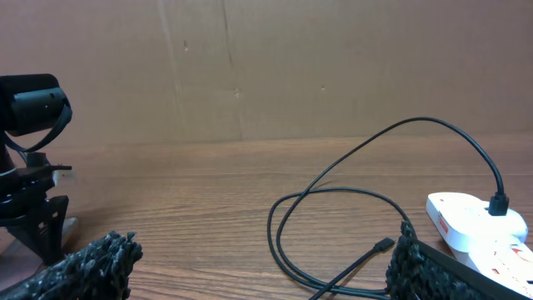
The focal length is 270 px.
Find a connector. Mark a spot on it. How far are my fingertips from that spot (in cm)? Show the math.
Where the fingertips would meet: pixel (263, 248), depth ~ 9.5 cm
Connector: pixel (498, 205), depth ~ 26.2 cm
Ahead = object depth - fingertip depth = 26.2 - 9.5 = 16.7 cm
Right of the fingertips ~ 23.0 cm
Down from the fingertips ~ 2.0 cm
Distance = sqrt(ahead**2 + right**2 + down**2) = sqrt(16.7**2 + 23.0**2 + 2.0**2) = 28.5 cm
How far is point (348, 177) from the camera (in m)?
0.460
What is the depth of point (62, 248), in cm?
37.6
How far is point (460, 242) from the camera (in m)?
0.268
